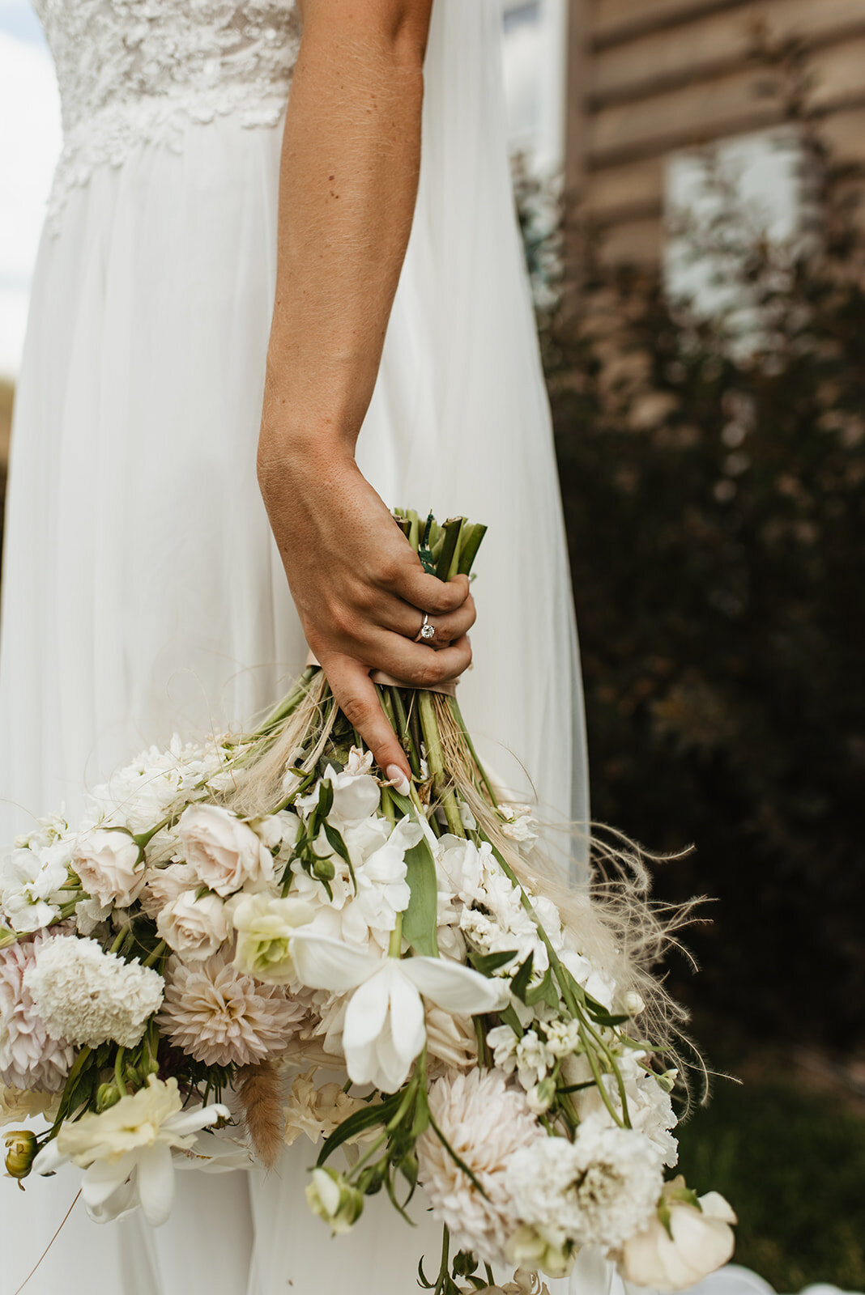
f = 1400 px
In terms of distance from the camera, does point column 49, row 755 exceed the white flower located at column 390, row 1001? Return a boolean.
True
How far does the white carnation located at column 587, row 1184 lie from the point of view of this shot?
The white carnation located at column 587, row 1184 sits about 62.6 cm away.
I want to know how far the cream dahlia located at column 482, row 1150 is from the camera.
I'd estimate 65.0 cm.
